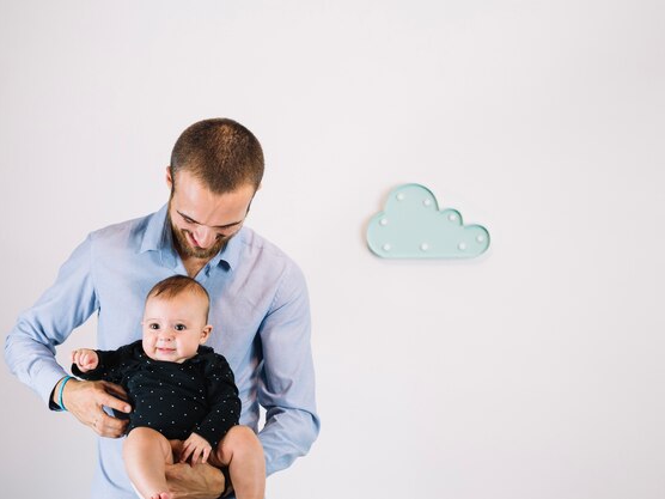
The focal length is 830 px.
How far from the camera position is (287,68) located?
2.65m

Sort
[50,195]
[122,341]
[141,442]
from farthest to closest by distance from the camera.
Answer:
[50,195] → [122,341] → [141,442]

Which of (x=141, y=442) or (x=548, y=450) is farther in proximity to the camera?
(x=548, y=450)

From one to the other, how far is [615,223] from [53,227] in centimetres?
182

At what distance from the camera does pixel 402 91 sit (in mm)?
2678

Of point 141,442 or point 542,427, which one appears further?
point 542,427

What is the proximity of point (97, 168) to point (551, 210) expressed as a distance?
1475 millimetres

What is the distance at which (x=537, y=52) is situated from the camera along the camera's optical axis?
2.71 metres

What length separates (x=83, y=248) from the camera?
1721 millimetres

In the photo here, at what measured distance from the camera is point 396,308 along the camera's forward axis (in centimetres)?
271

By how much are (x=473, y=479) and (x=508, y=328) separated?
514mm

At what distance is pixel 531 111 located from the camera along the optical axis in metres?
2.72

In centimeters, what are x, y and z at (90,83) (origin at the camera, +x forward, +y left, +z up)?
(258, 75, 52)

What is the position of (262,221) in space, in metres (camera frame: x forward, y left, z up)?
(2.65, 0.22, 0.09)

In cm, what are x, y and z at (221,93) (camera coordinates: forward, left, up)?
(263, 35, 49)

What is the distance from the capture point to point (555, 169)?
2739mm

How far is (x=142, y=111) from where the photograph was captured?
2595 mm

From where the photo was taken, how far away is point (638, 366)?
2779mm

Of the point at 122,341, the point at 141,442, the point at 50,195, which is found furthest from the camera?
the point at 50,195

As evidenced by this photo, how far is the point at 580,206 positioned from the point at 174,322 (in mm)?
1707

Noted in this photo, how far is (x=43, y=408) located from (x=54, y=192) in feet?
2.22

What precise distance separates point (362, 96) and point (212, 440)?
152cm
